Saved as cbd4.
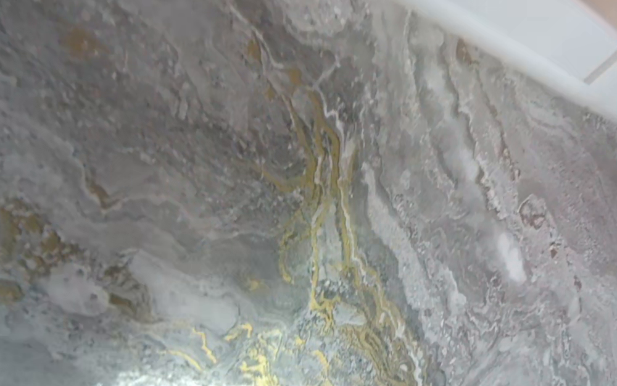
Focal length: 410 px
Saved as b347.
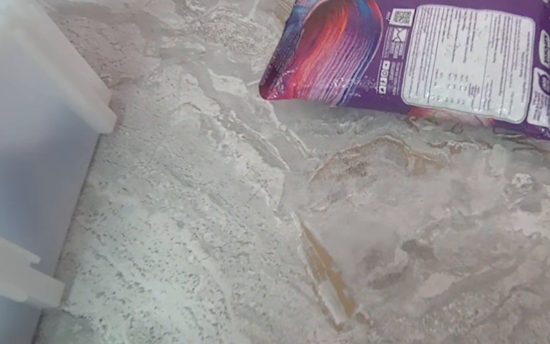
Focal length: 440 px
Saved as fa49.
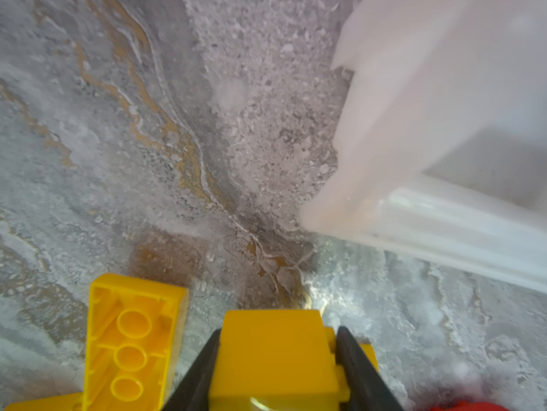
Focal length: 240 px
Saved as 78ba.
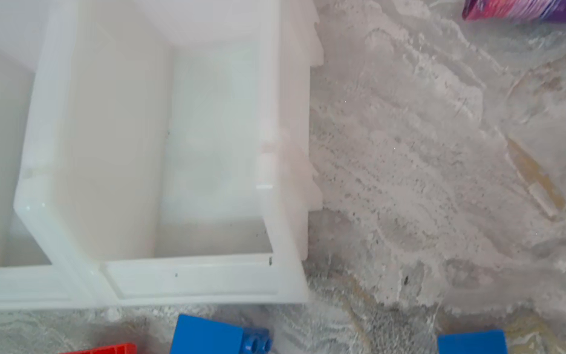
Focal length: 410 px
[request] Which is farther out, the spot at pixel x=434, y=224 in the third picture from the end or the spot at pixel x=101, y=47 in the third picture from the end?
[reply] spot at pixel x=101, y=47 in the third picture from the end
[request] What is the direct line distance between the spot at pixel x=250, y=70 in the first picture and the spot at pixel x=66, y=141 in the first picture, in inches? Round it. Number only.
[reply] 2
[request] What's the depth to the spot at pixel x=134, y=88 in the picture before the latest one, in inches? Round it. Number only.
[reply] 4
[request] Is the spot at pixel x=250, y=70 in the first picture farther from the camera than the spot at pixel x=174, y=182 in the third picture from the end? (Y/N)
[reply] N
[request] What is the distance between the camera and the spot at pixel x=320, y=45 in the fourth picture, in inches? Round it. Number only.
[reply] 11
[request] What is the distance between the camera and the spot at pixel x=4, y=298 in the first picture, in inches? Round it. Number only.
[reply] 5
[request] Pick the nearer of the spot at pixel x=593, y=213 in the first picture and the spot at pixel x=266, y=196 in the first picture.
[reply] spot at pixel x=266, y=196 in the first picture
